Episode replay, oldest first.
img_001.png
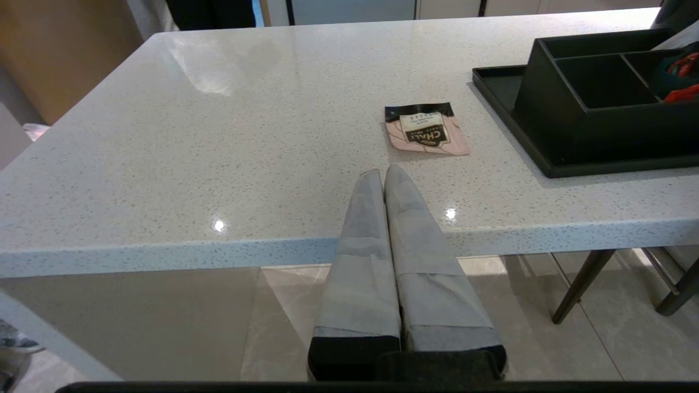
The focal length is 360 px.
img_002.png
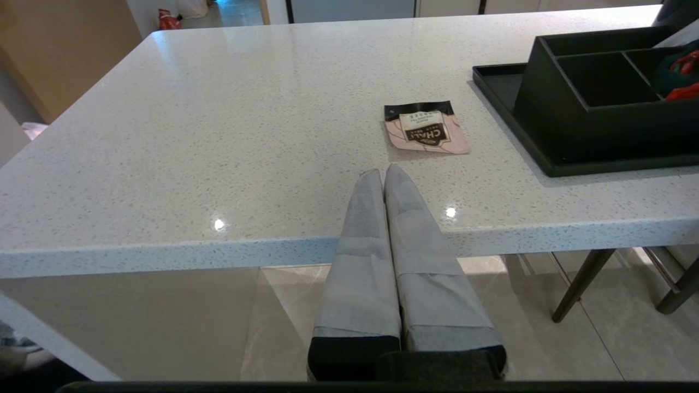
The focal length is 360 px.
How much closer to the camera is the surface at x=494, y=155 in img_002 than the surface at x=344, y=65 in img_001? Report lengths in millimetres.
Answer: 175 millimeters
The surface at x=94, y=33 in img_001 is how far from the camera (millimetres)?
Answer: 1436 millimeters
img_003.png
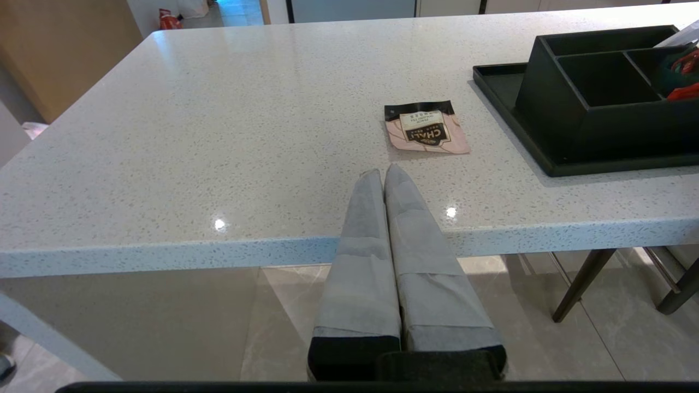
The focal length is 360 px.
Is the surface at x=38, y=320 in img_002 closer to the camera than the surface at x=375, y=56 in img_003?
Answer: yep
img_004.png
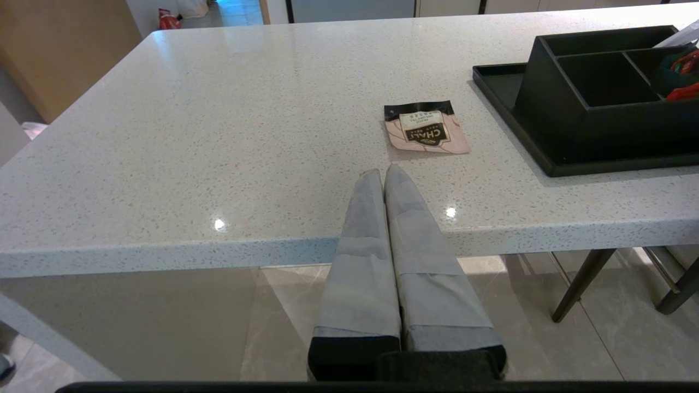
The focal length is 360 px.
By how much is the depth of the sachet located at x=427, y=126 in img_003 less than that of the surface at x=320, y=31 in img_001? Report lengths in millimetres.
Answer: 249 millimeters
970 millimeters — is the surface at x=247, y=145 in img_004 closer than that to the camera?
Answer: yep
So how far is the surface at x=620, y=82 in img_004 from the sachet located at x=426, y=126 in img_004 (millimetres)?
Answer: 214 millimeters
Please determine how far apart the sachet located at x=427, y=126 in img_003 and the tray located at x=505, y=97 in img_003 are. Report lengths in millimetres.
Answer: 128 millimeters
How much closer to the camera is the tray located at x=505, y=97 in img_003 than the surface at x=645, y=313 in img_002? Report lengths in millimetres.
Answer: 726 millimeters
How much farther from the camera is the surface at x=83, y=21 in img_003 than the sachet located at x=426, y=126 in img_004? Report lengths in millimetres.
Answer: 941 millimeters
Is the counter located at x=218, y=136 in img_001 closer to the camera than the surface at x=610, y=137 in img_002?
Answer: nope
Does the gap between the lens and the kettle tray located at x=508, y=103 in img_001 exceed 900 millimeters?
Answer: nope
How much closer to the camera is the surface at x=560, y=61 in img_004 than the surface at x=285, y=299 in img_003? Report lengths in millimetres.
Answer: 898 millimeters
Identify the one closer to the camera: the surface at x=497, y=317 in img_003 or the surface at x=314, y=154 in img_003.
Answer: the surface at x=314, y=154 in img_003
